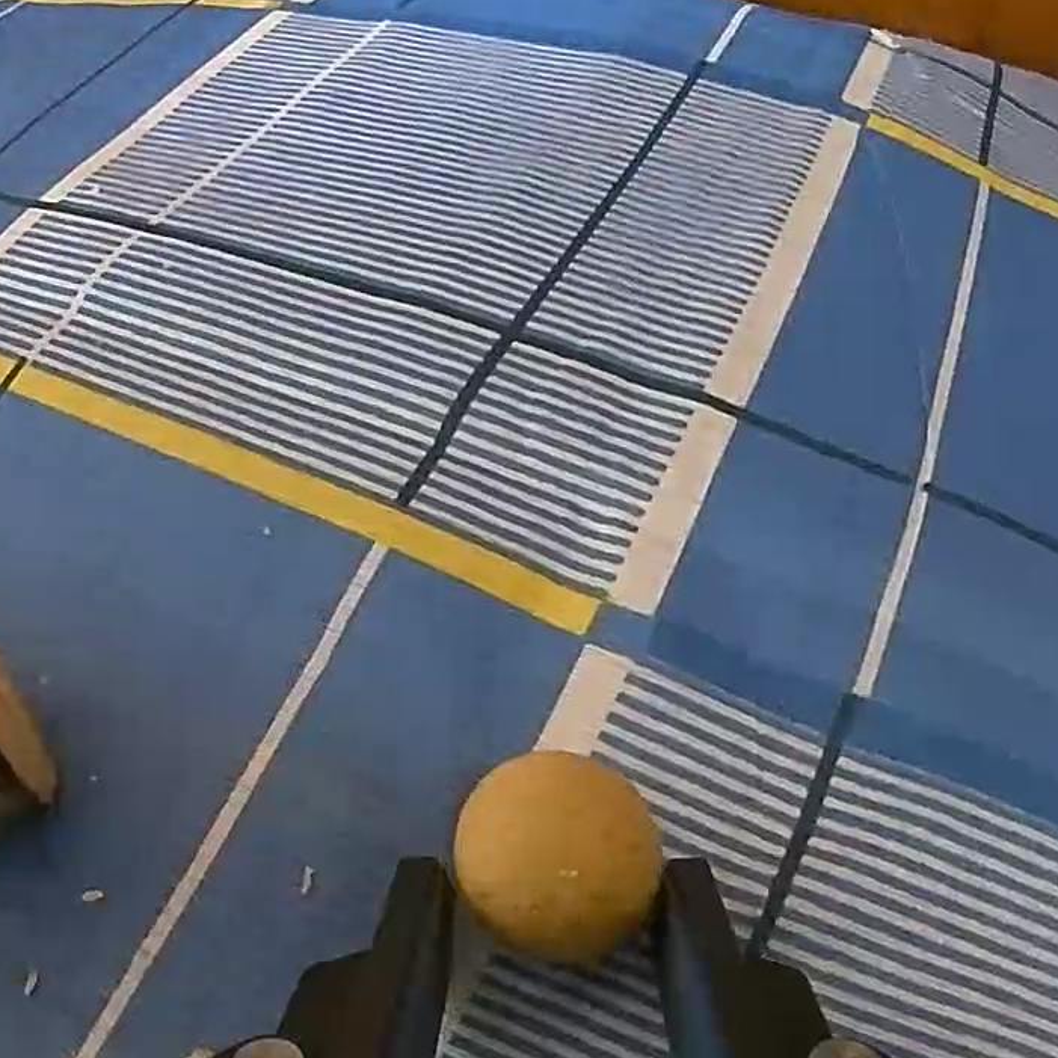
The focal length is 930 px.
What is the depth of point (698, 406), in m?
0.160
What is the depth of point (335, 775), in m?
0.131
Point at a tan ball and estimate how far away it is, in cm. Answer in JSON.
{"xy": [562, 855], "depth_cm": 10.8}
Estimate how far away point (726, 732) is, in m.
0.134
